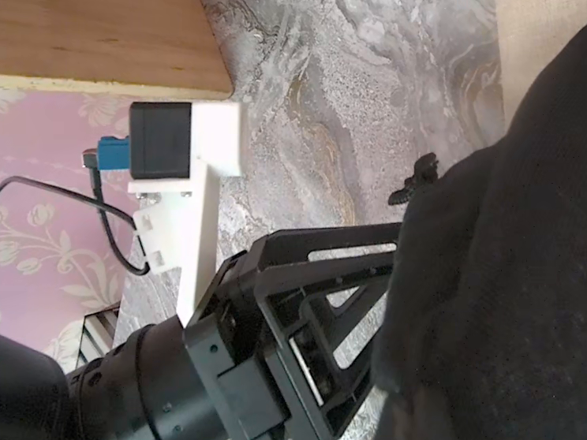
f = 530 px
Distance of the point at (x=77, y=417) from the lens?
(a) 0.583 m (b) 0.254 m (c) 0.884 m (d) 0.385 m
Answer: b
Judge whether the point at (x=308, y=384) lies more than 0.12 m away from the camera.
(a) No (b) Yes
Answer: b
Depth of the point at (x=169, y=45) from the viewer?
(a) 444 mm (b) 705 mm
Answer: a
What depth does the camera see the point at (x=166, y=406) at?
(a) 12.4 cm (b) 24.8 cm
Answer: b
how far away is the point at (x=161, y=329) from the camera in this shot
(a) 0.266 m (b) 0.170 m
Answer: a
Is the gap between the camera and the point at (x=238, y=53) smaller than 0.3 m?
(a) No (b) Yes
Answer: a
